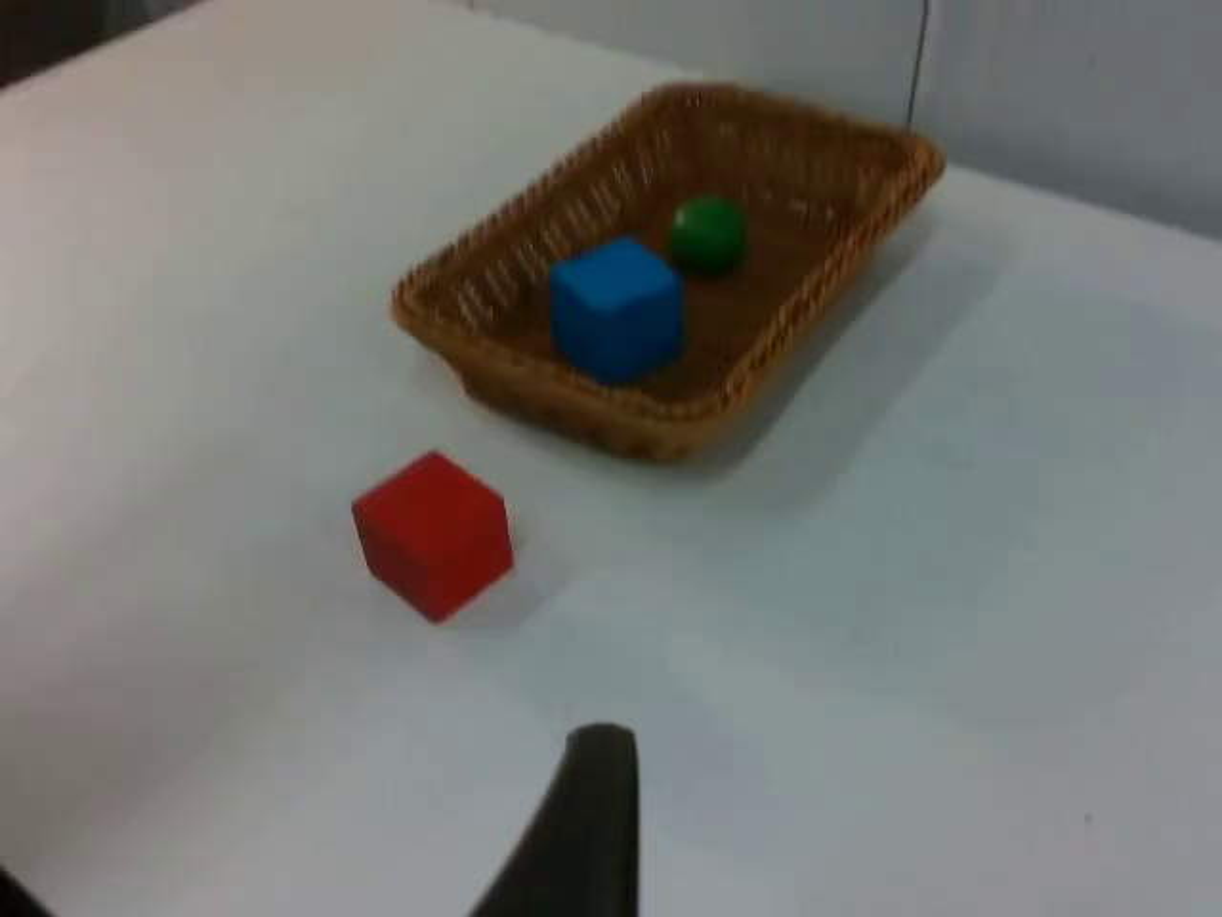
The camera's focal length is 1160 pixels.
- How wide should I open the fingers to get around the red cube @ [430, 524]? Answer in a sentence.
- I'd put it at 0.066 meters.
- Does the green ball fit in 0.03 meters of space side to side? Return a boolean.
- False
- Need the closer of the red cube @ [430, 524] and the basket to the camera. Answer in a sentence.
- The closer one is the red cube.
